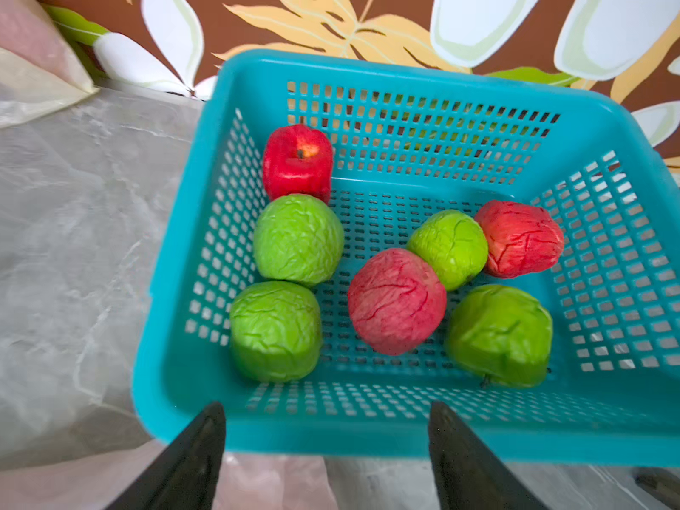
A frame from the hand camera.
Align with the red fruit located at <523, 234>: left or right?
My answer: right.
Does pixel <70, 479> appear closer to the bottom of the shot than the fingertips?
Yes.
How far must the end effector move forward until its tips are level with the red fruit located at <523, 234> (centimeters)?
15.8 centimeters in the pointing direction.
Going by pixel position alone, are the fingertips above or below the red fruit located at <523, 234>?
The fingertips appear below the red fruit located at <523, 234> in the photo.
